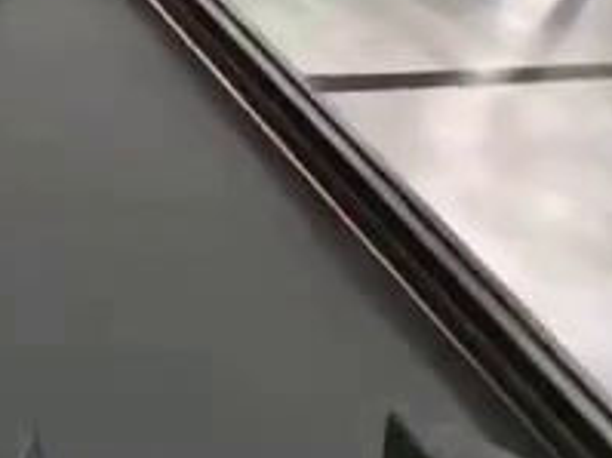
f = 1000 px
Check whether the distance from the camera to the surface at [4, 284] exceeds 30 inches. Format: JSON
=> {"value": false}
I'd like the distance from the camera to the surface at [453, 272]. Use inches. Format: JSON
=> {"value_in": 15.6}
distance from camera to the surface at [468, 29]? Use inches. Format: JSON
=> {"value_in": 115.8}
